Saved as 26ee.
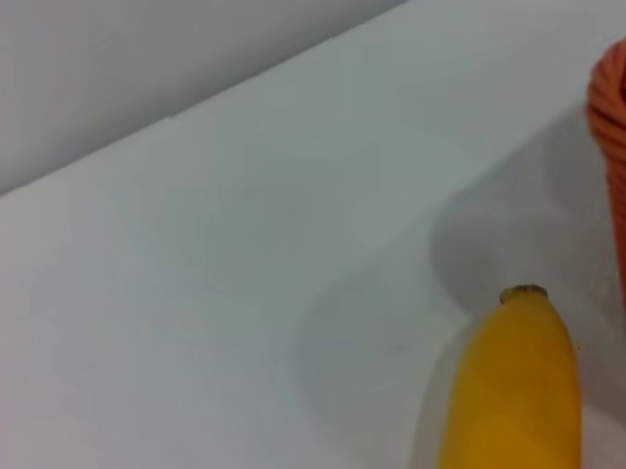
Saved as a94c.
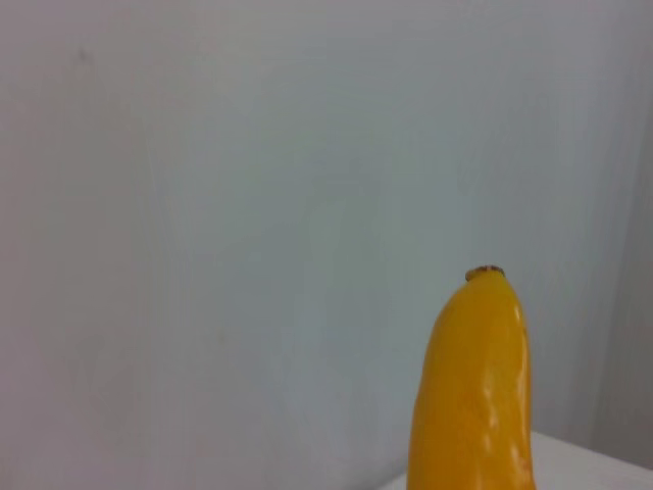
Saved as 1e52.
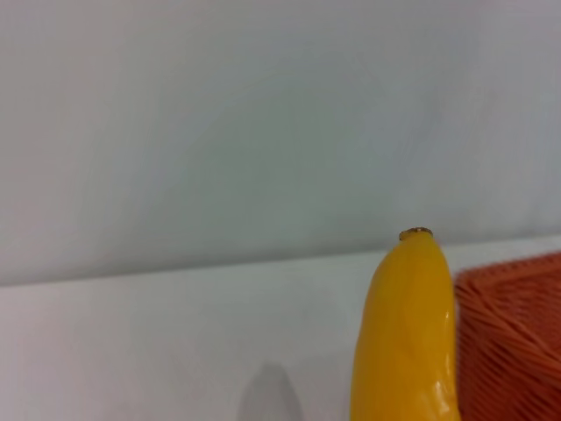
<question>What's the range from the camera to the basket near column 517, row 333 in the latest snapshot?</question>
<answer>Somewhere near 275 mm.</answer>
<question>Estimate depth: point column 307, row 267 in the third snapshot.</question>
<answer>That's 487 mm.</answer>
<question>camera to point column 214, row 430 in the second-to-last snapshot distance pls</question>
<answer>About 398 mm.</answer>
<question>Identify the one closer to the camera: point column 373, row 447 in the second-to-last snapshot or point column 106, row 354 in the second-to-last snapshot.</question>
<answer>Looks like point column 106, row 354 in the second-to-last snapshot.</answer>
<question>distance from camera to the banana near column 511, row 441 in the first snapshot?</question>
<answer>Maybe 212 mm.</answer>
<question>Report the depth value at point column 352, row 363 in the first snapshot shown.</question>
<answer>It's 270 mm away.</answer>
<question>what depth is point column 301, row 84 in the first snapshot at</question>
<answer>361 mm or so.</answer>
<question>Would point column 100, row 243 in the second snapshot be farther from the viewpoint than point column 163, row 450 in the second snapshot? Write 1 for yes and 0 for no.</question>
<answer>0</answer>
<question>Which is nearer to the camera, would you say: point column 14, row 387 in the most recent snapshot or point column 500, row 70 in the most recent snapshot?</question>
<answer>Point column 14, row 387 in the most recent snapshot, it seems.</answer>
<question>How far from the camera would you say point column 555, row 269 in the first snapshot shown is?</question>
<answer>The camera is 297 mm from point column 555, row 269 in the first snapshot shown.</answer>
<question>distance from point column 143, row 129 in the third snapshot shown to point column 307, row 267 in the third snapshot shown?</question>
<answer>Best guess: 201 mm.</answer>
